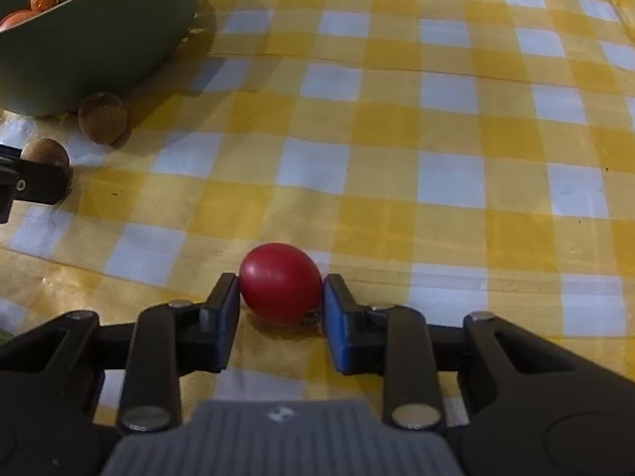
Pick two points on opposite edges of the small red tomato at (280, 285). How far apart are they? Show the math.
Physical span: about 2.6 cm
Edge pixels: (280, 243), (280, 325)
Span in the image = 325 - 243 = 82 px
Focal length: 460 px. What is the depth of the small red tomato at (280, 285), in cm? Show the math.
Depth = focal length * physical span / span in the image = 460 * 2.6 / 82 = 14.6 cm
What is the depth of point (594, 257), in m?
0.159
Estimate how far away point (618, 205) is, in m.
0.170
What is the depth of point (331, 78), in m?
0.242
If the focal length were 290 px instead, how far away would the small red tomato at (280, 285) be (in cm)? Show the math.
Depth = focal length * physical span / span in the image = 290 * 2.6 / 82 = 9.2 cm
